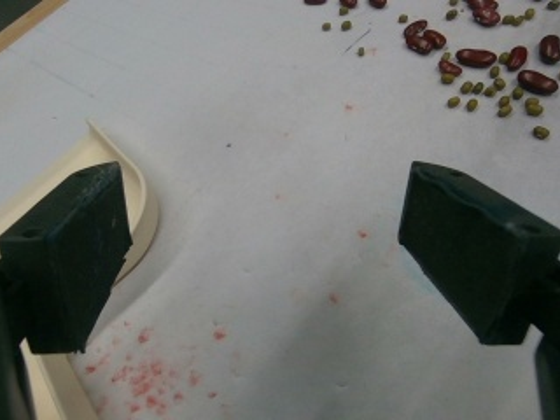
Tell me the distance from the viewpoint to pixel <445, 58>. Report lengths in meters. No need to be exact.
0.20 m
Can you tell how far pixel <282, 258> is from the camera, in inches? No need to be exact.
6 in
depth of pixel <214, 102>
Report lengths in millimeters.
219 mm
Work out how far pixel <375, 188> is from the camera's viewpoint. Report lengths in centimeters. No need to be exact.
17 cm
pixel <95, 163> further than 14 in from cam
No
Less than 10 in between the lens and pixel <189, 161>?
Yes
